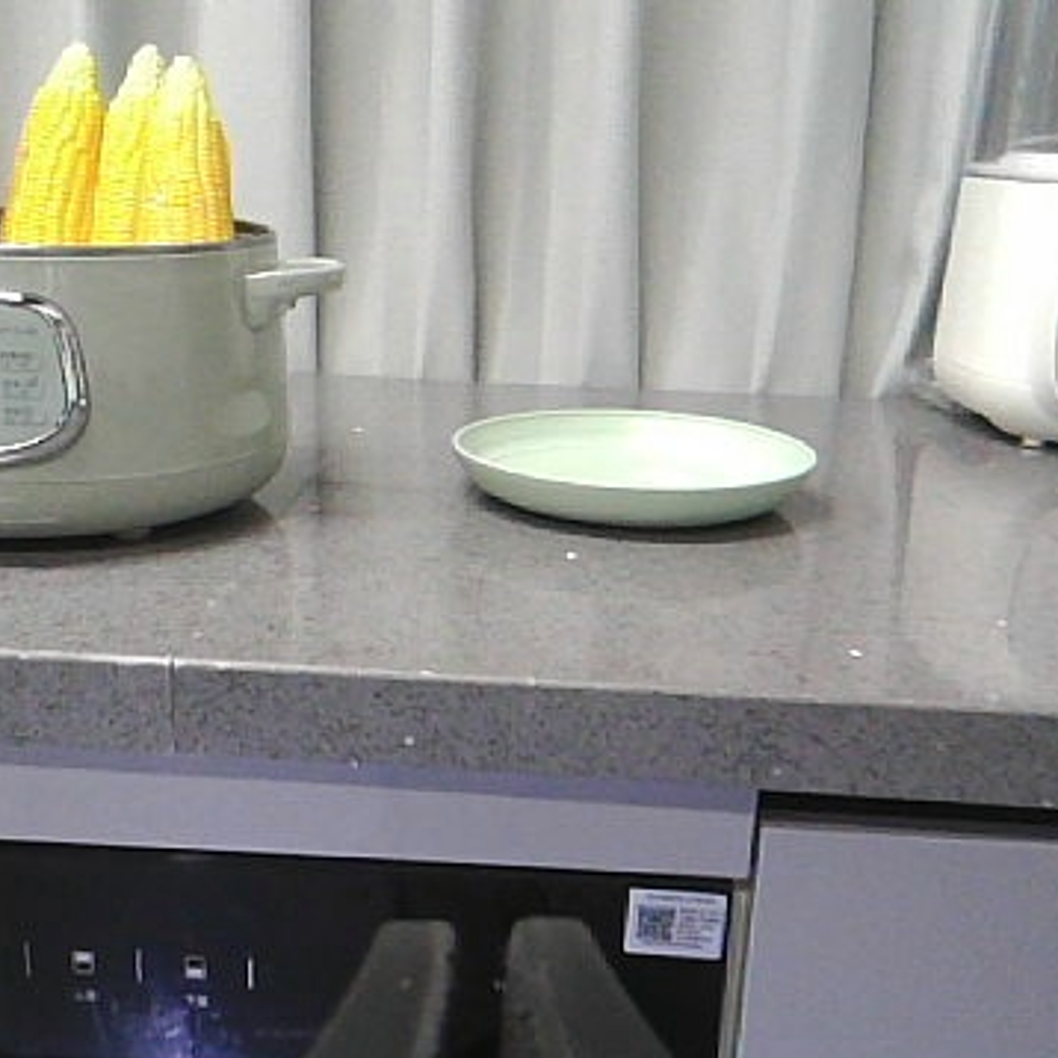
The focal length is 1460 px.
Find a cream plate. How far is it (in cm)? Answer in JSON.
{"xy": [583, 444], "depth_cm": 85.5}
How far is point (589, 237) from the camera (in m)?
1.08
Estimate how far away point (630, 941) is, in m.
0.58
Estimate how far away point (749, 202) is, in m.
1.08
